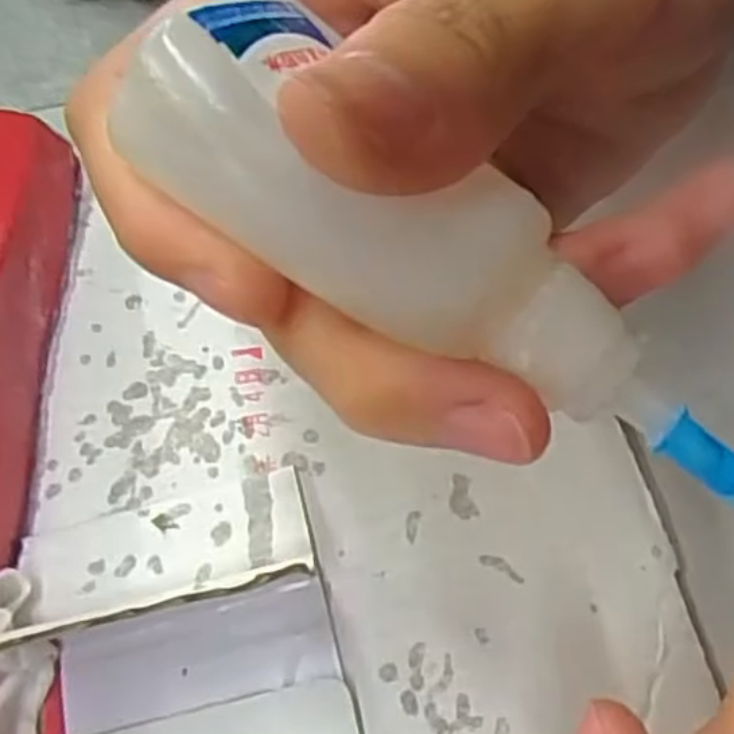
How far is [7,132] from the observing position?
0.650 ft

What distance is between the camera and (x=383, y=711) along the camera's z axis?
160mm

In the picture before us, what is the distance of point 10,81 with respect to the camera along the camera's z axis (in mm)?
232

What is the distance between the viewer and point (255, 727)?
15.6 centimetres

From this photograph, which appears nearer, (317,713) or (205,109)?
(205,109)

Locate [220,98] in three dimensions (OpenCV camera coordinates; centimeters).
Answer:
(-1.6, -3.0, 10.0)

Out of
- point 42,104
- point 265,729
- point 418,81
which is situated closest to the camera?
point 418,81

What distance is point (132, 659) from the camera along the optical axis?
159mm

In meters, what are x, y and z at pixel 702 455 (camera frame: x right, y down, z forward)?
(0.042, 0.011, 0.108)

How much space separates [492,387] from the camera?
10.2 centimetres

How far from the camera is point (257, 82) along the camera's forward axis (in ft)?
0.331

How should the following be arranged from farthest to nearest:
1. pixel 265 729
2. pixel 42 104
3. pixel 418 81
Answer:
pixel 42 104, pixel 265 729, pixel 418 81

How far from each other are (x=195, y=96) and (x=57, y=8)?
16.7 cm

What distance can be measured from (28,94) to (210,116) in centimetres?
15.2

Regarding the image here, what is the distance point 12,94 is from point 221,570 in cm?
13.8

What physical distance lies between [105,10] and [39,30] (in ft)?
0.058

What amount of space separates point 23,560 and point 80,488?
0.055ft

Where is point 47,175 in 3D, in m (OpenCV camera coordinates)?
(-0.069, -0.042, 0.200)

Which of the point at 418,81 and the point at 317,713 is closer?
the point at 418,81

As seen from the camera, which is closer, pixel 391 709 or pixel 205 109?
pixel 205 109

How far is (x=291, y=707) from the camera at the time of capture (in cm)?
15.7

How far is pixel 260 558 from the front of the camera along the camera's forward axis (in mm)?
168

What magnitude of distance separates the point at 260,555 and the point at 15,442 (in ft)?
0.169
